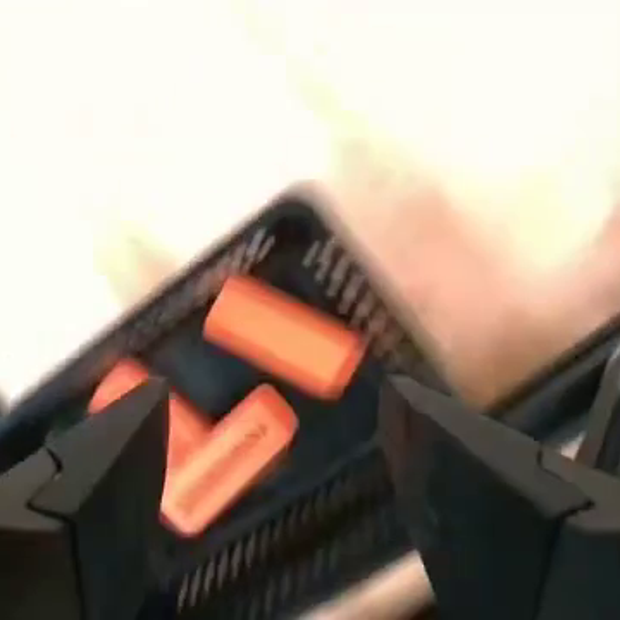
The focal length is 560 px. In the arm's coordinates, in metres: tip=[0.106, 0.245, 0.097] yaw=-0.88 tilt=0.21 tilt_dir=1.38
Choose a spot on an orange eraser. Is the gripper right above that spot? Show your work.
Orange eraser: at (262, 326)
Going straight down, the gripper lands at: (292, 318)
Offset right in the image ≈ -0.009 m
Offset up in the image ≈ -0.003 m
Image right, in the arm's axes = (cos(yaw), sin(yaw)) = (cos(-0.88), sin(-0.88)) = (0.637, -0.771)
Image up, in the arm's axes = (-sin(yaw), cos(yaw)) = (0.771, 0.637)
Move = offset right * image right + offset up * image up = -0.009 * (0.637, -0.771) + (-0.003) * (0.771, 0.637) = (-0.008, 0.005) m
Target = tip + move = (0.106, 0.245) + (-0.008, 0.005) = (0.098, 0.250) m
Length of the move = sqrt((-0.008)^2 + 0.005^2) = 0.009 m
Lined up (within 0.02 m)? 0.009 < 0.02, so yes
